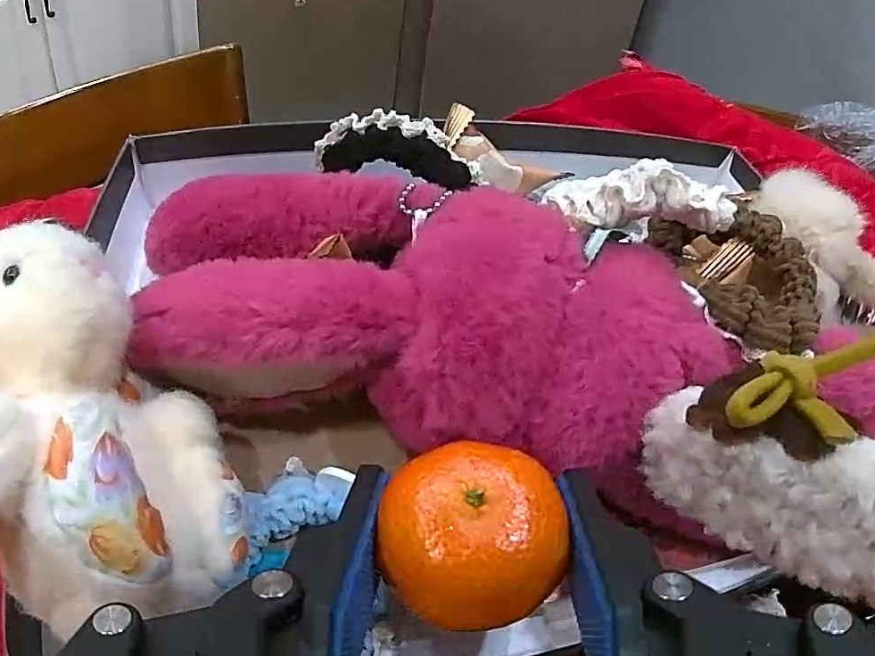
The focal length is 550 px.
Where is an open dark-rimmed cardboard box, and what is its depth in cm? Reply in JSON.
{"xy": [111, 205], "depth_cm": 18.1}
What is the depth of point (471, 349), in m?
0.129
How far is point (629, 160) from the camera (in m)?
0.265
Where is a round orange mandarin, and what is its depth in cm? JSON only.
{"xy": [472, 543], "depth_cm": 8.8}
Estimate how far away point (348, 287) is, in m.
0.129
